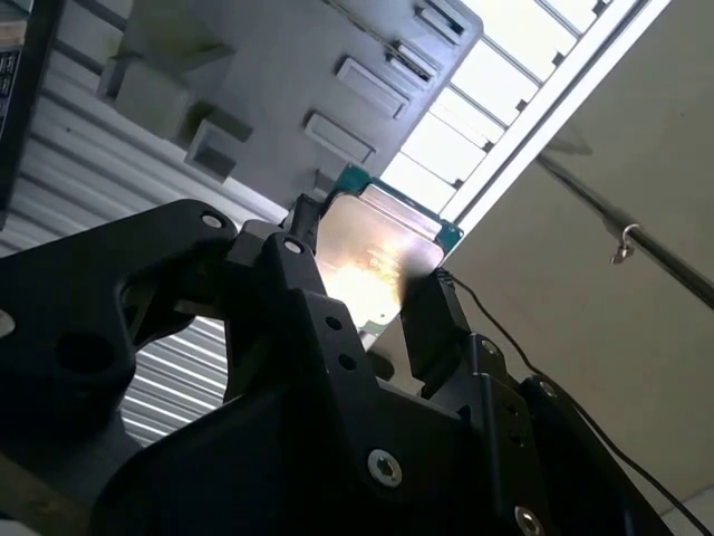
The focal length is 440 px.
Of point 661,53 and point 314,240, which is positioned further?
point 661,53

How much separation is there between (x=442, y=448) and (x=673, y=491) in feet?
8.968

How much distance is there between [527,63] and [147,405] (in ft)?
1.755

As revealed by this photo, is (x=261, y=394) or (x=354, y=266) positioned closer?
(x=261, y=394)

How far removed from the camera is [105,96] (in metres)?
0.301

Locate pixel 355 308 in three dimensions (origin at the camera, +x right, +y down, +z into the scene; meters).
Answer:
(0.000, 0.015, 0.155)

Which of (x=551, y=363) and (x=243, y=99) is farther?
(x=551, y=363)

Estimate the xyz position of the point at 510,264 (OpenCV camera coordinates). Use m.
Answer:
(0.482, -0.009, 1.378)

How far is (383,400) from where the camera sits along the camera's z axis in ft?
0.243

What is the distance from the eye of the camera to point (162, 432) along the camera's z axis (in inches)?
21.61

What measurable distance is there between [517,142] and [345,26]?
167 mm

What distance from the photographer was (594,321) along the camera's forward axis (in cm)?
149.7

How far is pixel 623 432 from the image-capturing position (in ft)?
6.012

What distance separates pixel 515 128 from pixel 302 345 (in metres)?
0.340

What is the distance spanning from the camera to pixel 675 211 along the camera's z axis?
1.292 metres

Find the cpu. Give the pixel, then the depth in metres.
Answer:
(374,257), 0.144 metres

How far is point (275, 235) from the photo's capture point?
10.9 cm

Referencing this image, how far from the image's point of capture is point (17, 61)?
1.017 ft
